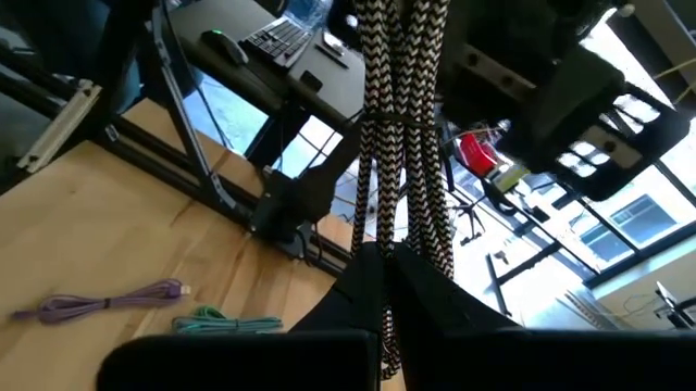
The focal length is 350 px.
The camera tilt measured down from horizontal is 30°.
